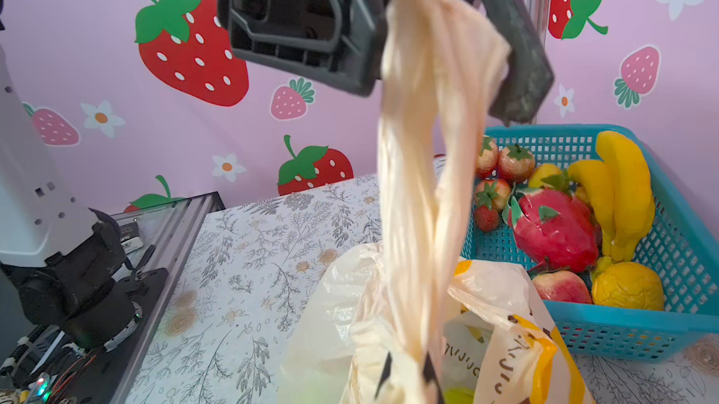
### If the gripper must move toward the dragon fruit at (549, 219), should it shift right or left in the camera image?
right

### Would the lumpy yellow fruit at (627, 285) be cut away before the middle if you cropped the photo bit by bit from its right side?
yes

